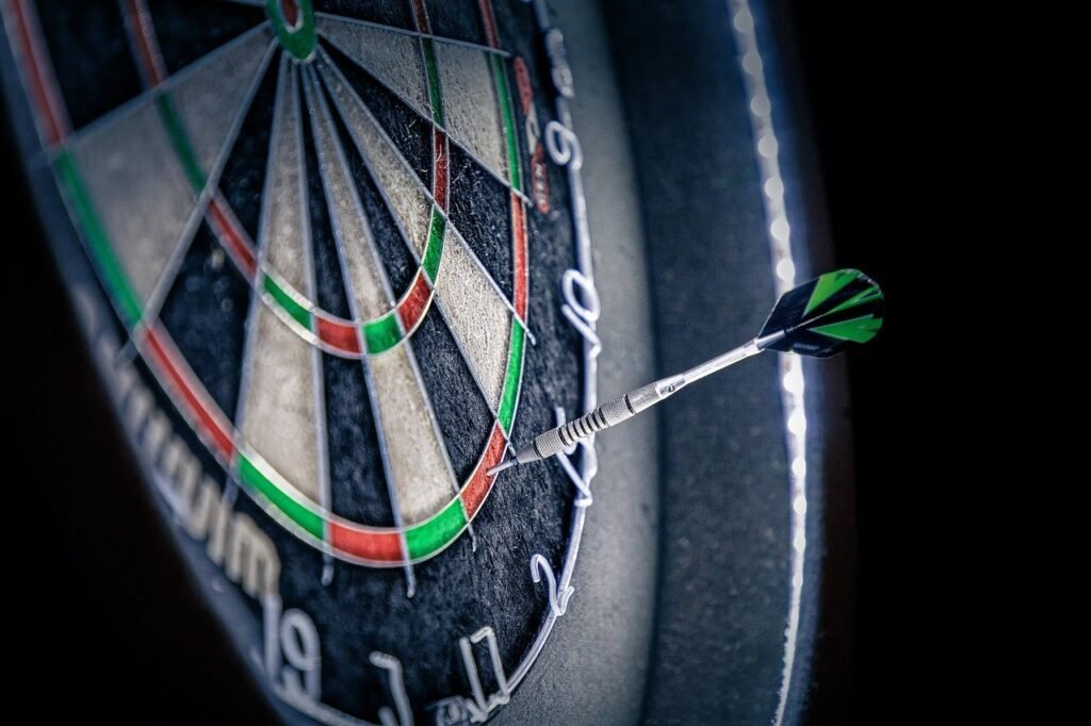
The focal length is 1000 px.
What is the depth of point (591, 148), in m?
0.399
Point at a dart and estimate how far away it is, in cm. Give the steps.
Position in the image: (783, 331)
Edges: (489, 472), (878, 289)
Span in the image = √((878 - 489)² + (472 - 289)²) = 430 px
True span ≈ 13.0 cm
Depth = focal length × true span / span in the image = 1000 × 13.0 / 430 = 30.2 cm
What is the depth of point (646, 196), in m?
0.413
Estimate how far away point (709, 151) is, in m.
0.400
